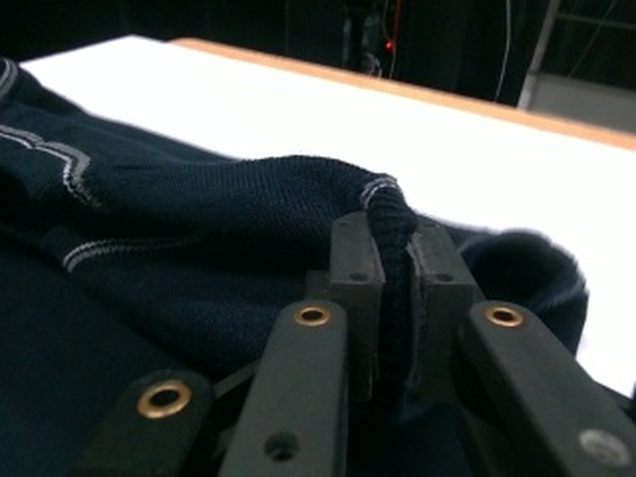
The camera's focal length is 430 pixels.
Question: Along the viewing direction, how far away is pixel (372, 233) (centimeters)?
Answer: Depth: 11 centimeters.

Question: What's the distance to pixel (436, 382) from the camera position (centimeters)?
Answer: Roughly 9 centimeters.

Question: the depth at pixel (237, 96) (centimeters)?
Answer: 47 centimeters or so.

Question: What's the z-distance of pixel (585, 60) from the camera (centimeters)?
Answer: 144 centimeters.

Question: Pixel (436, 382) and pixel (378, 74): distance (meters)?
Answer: The distance is about 2.06 meters.

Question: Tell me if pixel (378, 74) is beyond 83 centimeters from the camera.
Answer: yep

